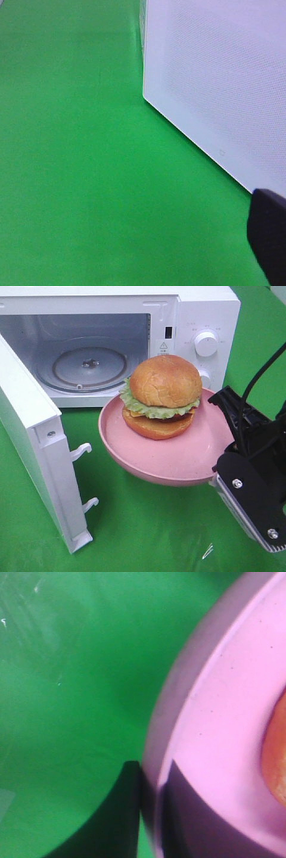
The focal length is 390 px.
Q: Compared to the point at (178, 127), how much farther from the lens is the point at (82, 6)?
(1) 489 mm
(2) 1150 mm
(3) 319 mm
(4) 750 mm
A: (3) 319 mm
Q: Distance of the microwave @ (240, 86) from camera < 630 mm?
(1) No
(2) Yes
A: (2) Yes
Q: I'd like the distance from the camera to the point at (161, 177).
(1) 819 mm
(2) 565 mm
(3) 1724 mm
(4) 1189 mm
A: (2) 565 mm
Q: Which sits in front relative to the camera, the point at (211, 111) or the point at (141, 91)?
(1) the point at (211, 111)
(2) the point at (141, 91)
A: (1) the point at (211, 111)
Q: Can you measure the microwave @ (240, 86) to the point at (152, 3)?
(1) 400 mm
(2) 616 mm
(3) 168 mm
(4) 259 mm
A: (3) 168 mm
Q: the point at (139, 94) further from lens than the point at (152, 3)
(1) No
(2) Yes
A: (2) Yes
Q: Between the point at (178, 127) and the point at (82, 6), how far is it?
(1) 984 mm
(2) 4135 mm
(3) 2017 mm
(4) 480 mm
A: (4) 480 mm
